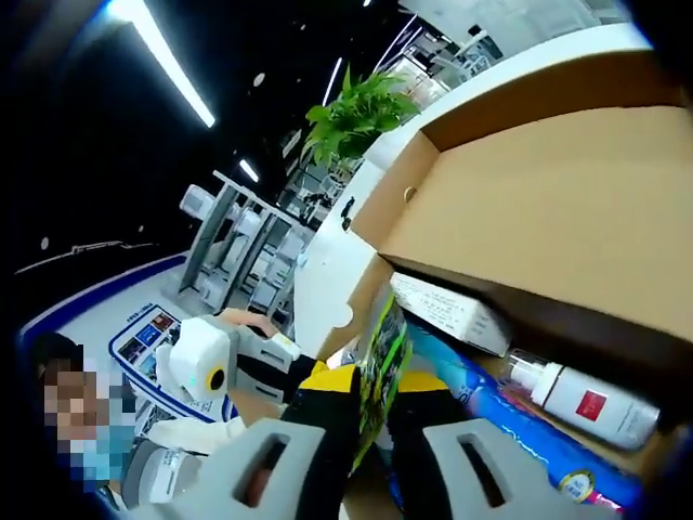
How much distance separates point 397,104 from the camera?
0.50m

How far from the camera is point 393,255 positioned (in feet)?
0.64

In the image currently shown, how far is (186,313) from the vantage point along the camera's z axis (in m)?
1.74

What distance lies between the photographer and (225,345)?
0.17 metres

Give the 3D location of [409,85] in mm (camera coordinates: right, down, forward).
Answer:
(993, -3970, 3832)

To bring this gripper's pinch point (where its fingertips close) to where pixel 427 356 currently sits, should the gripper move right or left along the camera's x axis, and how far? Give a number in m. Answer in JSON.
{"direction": "right", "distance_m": 0.034}

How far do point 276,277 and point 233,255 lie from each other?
112.6 centimetres

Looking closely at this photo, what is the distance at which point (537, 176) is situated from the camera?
0.325 ft

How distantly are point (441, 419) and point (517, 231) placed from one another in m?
0.09

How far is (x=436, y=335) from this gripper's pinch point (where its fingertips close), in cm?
6.4

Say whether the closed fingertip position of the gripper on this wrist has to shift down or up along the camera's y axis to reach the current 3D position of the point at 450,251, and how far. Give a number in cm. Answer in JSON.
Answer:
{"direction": "up", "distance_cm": 6.3}

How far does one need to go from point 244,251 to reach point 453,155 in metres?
2.36

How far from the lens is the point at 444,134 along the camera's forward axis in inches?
8.47

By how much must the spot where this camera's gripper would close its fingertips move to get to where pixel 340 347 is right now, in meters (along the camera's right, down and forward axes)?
(-0.037, 0.032, 0.100)

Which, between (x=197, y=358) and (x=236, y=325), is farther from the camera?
(x=236, y=325)

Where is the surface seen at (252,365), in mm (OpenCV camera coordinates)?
(-112, 101, 191)

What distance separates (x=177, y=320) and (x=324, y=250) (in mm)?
1771

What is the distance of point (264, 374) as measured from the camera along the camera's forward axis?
0.19m

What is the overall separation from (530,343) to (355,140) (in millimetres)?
601

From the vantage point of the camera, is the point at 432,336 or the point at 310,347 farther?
the point at 310,347

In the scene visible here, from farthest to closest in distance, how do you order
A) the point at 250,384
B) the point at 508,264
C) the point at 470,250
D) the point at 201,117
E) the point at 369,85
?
1. the point at 201,117
2. the point at 369,85
3. the point at 250,384
4. the point at 470,250
5. the point at 508,264

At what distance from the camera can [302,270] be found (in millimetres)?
1306

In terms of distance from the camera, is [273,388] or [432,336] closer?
[432,336]

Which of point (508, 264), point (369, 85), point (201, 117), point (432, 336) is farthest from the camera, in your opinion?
point (201, 117)

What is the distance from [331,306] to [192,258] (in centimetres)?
221.2

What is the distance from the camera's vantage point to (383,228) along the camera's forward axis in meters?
0.23

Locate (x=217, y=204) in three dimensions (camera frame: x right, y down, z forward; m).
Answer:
(-1.503, -0.611, 1.910)
